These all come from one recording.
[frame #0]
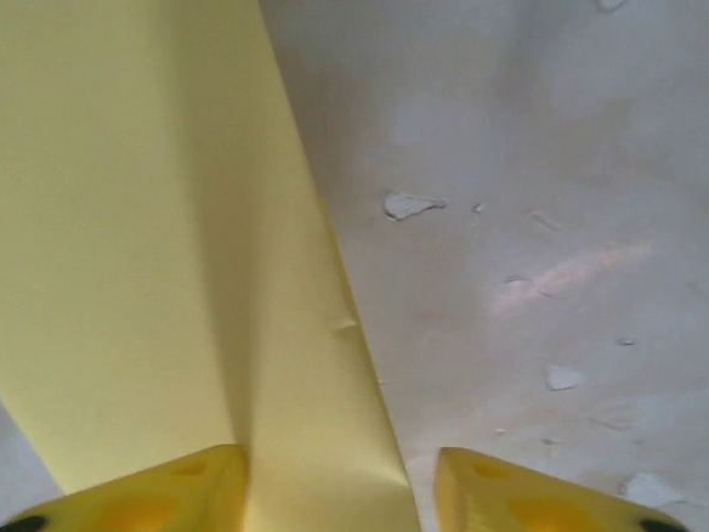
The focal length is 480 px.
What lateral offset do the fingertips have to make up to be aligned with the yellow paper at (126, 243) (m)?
left 0.043 m
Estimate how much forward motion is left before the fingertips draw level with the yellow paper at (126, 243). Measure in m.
0.021 m
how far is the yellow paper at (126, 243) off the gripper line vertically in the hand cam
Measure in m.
up 0.039 m
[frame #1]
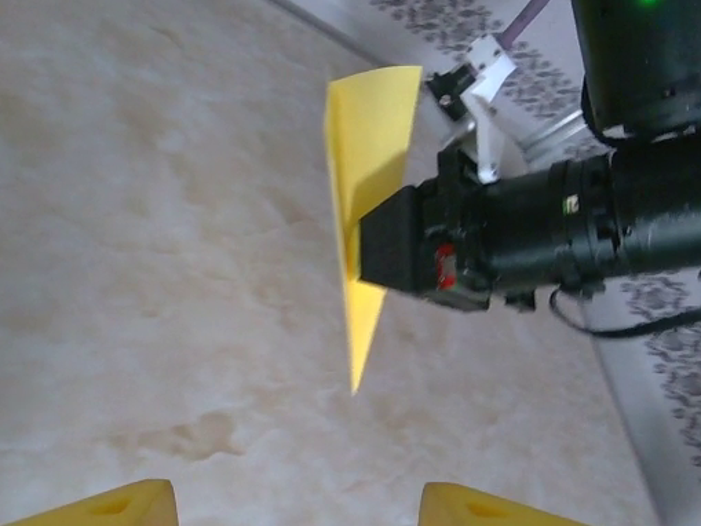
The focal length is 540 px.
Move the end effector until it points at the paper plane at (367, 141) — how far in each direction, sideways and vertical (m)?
right 0.039 m / up 0.023 m
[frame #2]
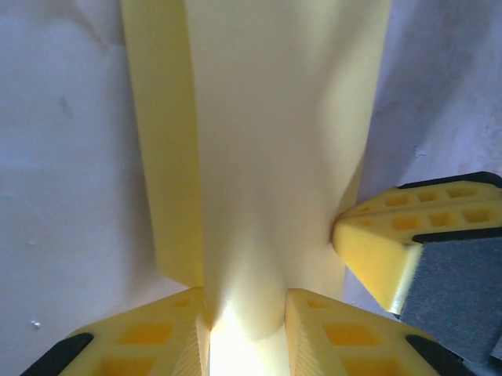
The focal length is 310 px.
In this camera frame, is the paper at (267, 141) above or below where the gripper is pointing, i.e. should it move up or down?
up
